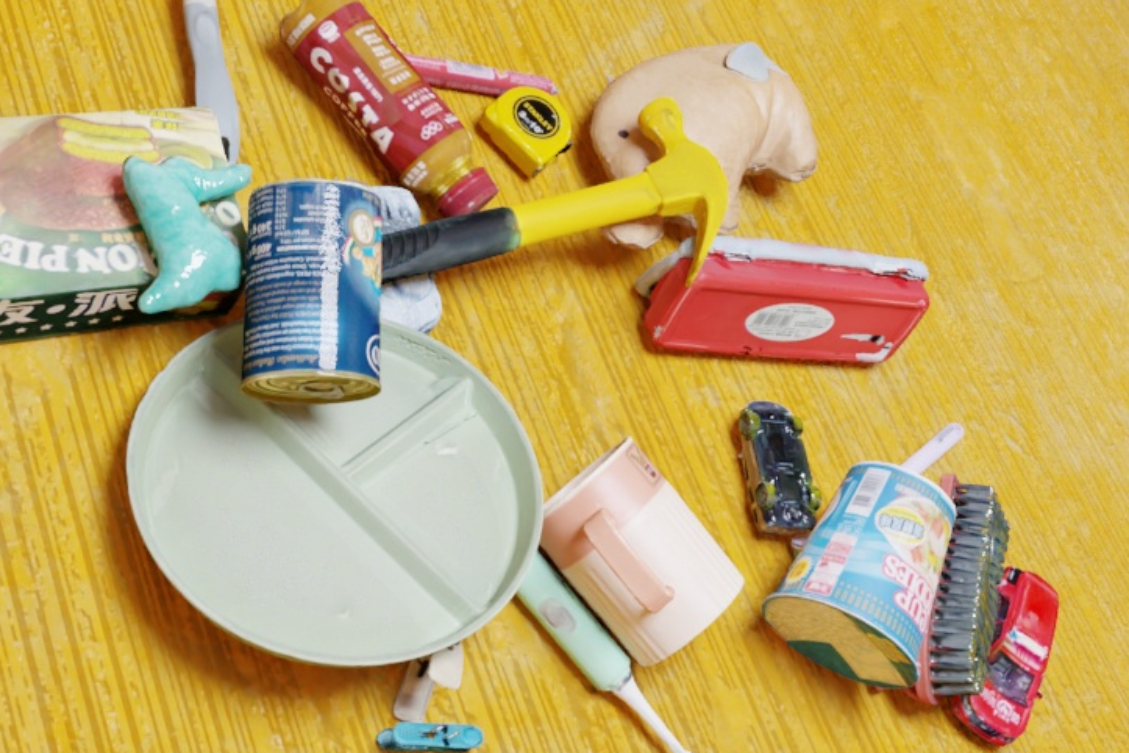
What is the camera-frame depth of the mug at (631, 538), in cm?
81.7
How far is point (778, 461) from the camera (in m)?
0.914
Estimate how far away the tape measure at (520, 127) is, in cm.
99.5
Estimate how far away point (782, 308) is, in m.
0.946
